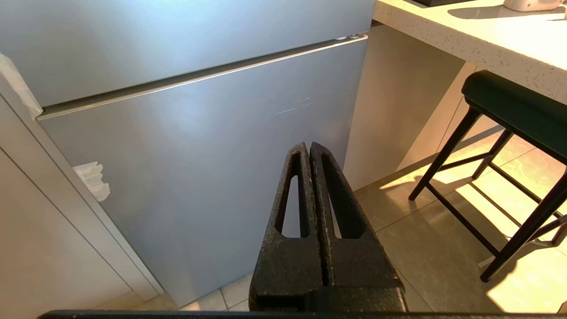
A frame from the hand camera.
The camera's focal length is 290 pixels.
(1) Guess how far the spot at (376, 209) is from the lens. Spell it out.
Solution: one thousand two hundred thirty-three millimetres
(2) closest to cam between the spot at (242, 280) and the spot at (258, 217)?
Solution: the spot at (258, 217)
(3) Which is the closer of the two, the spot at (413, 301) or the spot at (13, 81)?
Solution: the spot at (13, 81)
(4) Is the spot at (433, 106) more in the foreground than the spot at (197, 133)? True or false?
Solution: false
